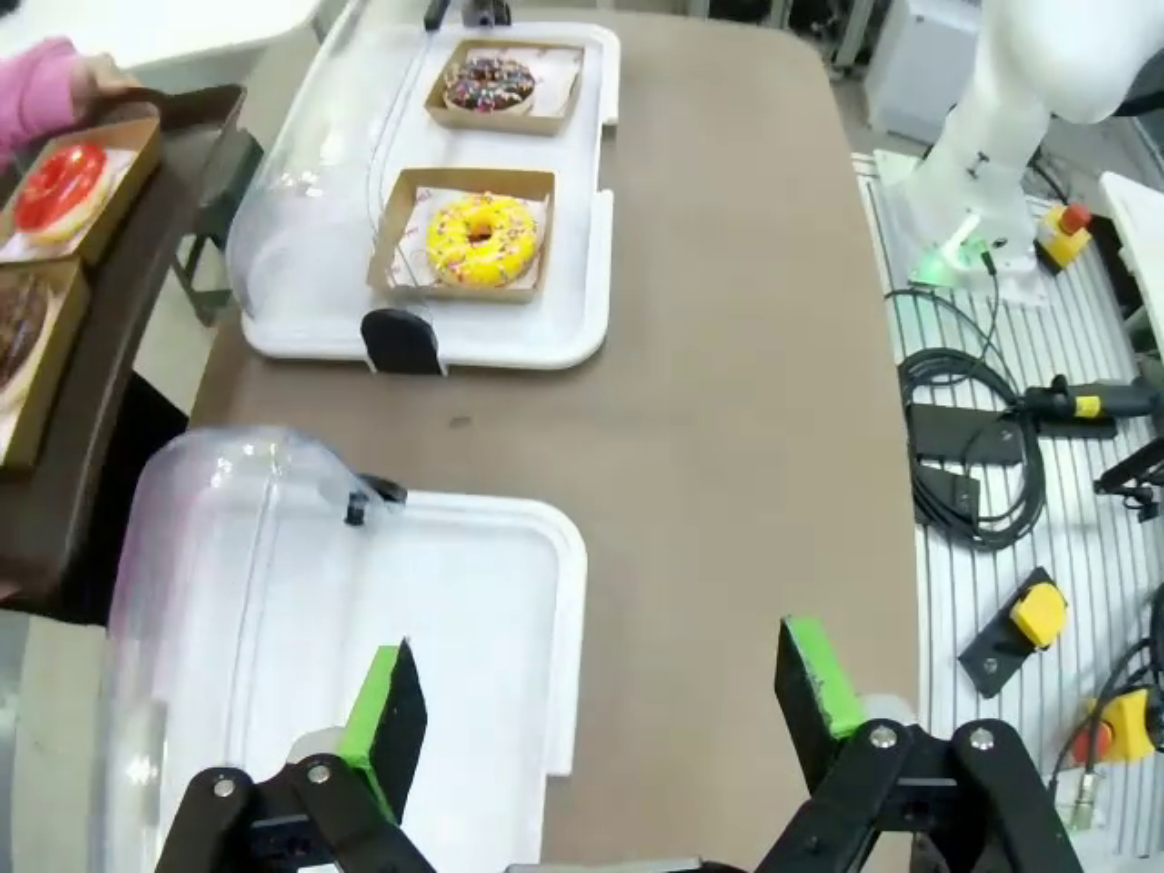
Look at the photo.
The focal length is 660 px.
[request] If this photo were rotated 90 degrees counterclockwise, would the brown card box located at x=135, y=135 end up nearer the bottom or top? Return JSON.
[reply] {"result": "bottom"}
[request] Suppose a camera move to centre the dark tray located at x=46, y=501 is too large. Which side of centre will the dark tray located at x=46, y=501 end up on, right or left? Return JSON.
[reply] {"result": "right"}
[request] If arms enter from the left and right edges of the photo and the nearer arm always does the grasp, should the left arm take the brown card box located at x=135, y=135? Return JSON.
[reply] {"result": "yes"}
